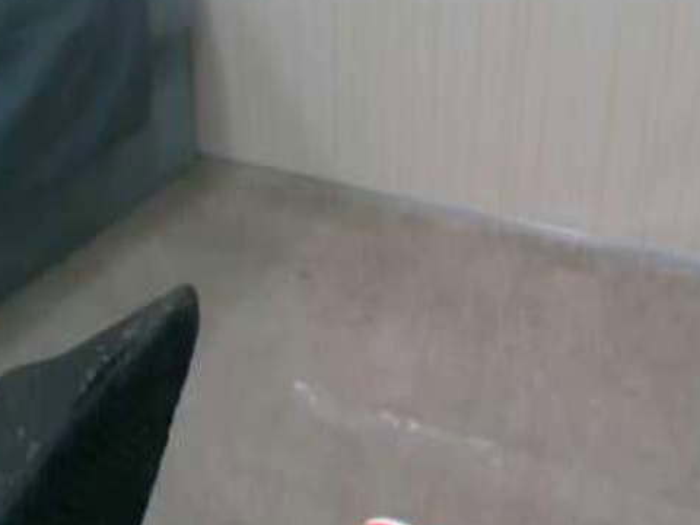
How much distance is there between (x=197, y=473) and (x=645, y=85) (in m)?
0.690

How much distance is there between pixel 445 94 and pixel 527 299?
0.285 m

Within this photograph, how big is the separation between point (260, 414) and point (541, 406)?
12.04 inches

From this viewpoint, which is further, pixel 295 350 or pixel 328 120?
pixel 328 120

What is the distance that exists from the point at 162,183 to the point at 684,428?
33.66 inches

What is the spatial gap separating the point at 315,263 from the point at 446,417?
32.3 cm

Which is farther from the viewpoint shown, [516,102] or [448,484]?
[516,102]

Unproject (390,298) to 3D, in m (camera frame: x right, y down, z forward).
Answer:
(0.056, 0.036, 0.948)

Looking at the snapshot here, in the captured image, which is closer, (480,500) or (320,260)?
(480,500)

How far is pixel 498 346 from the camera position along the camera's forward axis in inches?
33.88

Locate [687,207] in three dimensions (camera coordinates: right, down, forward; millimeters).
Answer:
(488, -60, 977)

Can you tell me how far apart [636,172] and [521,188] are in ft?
0.570

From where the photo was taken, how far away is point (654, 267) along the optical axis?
100.4cm

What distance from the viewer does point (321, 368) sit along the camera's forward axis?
83.3 cm

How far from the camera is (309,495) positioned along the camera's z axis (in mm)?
683

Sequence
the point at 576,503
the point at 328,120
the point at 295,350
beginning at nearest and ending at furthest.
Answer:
the point at 576,503
the point at 295,350
the point at 328,120

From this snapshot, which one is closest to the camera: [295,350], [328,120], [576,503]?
[576,503]

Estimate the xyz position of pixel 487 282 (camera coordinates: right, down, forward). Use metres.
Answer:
(0.192, 0.021, 0.969)

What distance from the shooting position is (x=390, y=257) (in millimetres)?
1030

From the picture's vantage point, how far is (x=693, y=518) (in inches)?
25.10

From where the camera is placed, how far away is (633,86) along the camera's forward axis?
37.56 inches

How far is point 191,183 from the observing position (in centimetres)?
122.2

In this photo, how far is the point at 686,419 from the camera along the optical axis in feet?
2.443
